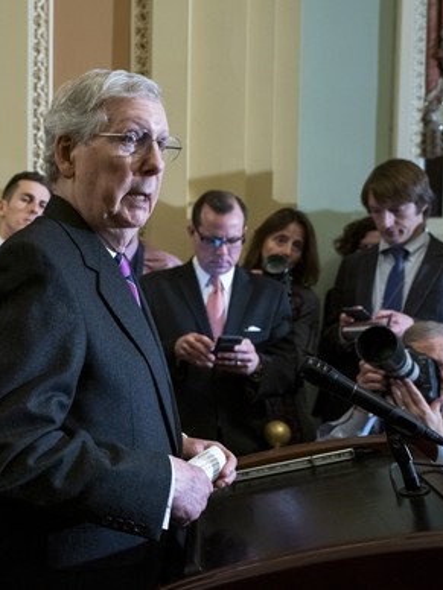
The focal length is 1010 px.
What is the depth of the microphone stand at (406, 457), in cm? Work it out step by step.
Endpoints: (395, 429), (409, 496)
Actual span ≈ 11.4 cm
Span in the image = √((409 − 395)² + (496 − 429)²) = 68 px
Distance from the camera = focal length × actual span / span in the image = 1010 × 11.4 / 68 = 169.3 cm
